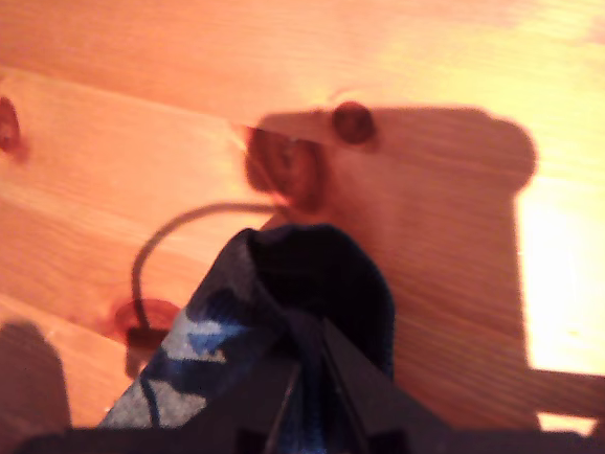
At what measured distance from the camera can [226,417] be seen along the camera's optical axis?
0.264 ft

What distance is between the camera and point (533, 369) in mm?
143

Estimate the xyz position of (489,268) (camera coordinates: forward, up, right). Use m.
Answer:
(0.147, -0.013, 0.058)

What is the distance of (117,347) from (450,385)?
124 millimetres

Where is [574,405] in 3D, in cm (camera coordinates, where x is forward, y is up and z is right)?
(13.9, -5.2, 7.9)

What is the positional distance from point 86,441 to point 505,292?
0.125 m

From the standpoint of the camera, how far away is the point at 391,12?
0.157 m

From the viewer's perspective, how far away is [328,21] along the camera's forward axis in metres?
0.164

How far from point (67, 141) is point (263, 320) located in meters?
0.127

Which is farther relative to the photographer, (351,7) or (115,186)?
(115,186)

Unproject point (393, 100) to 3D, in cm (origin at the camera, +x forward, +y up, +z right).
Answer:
(15.7, 4.1, 3.0)

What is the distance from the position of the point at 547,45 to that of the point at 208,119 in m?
0.114

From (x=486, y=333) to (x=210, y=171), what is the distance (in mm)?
109

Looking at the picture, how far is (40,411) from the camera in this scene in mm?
197

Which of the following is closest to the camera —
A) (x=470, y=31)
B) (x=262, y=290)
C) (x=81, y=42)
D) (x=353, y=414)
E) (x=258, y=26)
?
(x=353, y=414)

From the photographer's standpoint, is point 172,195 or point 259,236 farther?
point 172,195

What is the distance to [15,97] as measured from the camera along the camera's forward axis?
0.204m

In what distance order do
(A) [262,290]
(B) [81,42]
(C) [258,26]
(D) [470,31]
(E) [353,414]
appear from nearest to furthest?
(E) [353,414], (A) [262,290], (D) [470,31], (C) [258,26], (B) [81,42]

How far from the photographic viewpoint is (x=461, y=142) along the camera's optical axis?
0.150 metres

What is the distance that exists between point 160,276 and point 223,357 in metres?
0.055

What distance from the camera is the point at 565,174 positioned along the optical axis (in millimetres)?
141

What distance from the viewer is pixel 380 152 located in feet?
0.517

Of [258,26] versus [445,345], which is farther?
[258,26]
